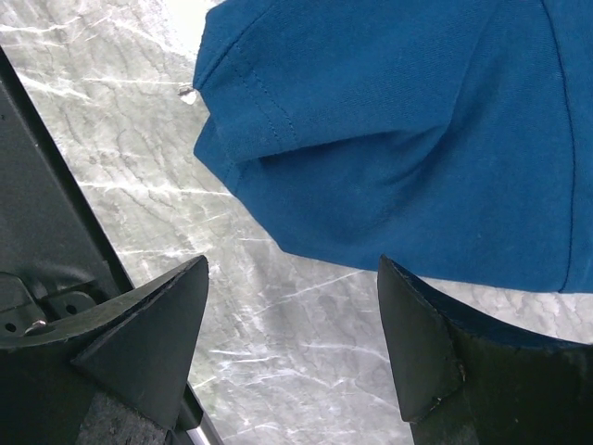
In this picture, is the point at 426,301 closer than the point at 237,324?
Yes

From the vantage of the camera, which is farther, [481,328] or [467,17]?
[467,17]

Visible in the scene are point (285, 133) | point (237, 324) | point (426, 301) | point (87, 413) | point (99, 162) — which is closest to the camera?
point (87, 413)

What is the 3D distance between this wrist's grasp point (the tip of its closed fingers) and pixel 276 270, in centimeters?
5.1

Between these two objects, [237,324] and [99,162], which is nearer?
[99,162]

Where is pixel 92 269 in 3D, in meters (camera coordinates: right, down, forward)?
(-0.118, 0.027, 0.200)

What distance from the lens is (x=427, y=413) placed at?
87 millimetres

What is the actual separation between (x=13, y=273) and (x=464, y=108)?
252 millimetres

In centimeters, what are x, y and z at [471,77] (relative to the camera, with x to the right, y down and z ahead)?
(7.3, -6.3, 15.9)

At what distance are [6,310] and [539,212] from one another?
0.294m

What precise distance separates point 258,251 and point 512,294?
14.2cm

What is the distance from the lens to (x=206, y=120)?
172mm

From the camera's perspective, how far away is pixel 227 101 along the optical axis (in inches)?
5.69

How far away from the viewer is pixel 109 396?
0.075 m

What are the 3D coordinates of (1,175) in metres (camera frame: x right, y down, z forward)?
(-0.153, -0.023, 0.183)

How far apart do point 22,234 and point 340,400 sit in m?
0.208

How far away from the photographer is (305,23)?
13.9 centimetres

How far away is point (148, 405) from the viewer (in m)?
0.093

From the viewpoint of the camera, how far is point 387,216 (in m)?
0.182

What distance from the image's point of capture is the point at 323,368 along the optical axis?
22.1 cm

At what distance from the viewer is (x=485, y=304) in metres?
0.202

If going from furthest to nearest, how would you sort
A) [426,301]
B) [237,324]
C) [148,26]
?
[237,324], [148,26], [426,301]

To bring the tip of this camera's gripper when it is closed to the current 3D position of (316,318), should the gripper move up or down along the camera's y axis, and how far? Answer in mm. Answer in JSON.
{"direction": "down", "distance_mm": 38}

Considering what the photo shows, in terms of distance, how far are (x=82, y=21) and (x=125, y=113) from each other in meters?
0.041

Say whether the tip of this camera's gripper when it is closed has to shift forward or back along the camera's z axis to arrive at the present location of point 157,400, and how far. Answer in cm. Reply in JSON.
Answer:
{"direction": "back", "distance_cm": 5.1}

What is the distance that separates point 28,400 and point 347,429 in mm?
224

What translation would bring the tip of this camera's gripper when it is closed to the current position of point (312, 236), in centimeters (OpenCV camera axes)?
(1.0, -1.0, 3.4)
